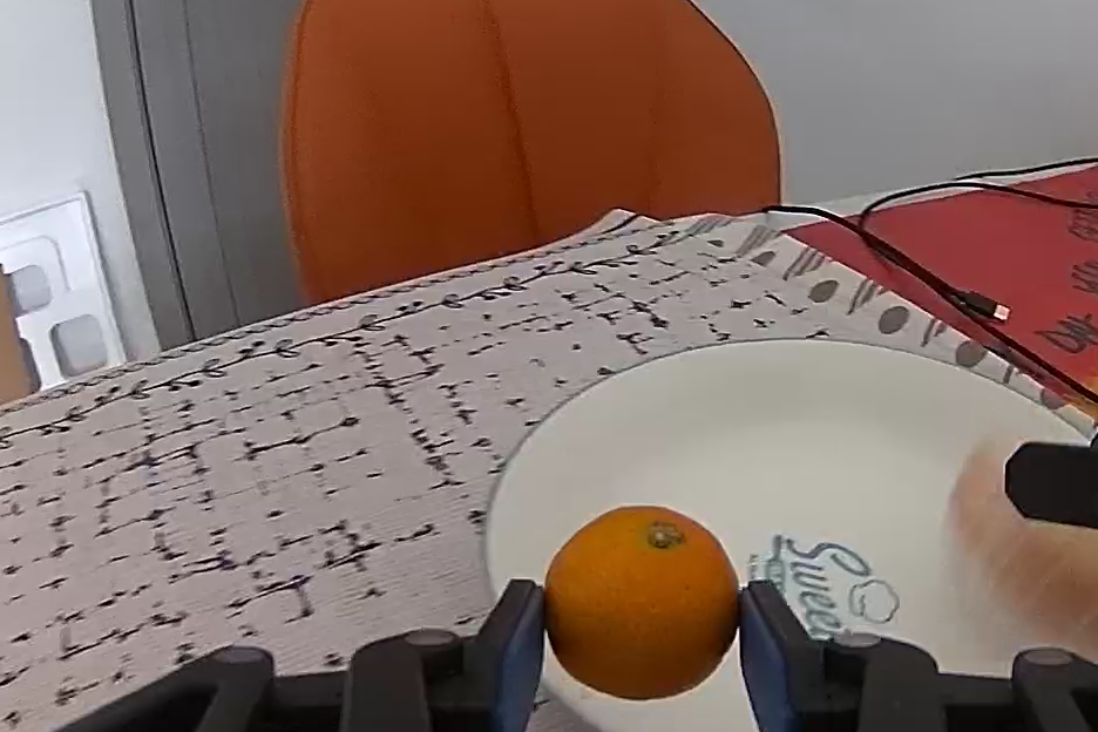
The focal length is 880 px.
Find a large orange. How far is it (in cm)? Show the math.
Location: (639, 592)
Edges: (635, 507), (648, 698)
Apparent size = √((648 − 635)² + (698 − 507)²) = 191 px
Real size ≈ 3.4 cm
Distance from the camera = focal length × real size / apparent size = 880 × 3.4 / 191 = 15.7 cm
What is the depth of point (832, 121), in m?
1.131
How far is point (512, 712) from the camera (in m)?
0.105
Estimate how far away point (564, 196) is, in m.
0.789
